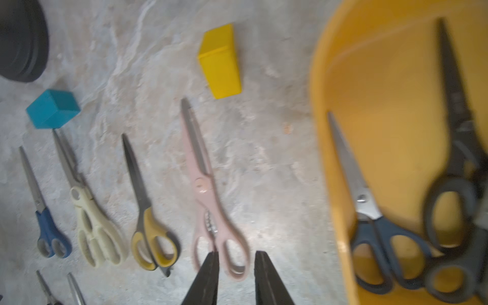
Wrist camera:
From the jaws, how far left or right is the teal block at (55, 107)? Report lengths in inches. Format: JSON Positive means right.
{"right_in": -8.9}

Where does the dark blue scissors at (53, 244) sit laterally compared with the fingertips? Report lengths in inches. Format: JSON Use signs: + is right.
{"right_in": -12.6}

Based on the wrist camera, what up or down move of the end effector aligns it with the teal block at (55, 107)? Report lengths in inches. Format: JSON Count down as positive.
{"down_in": -1.8}

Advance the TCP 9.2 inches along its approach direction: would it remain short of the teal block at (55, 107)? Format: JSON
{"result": false}

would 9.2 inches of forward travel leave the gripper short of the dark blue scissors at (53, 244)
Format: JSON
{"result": false}

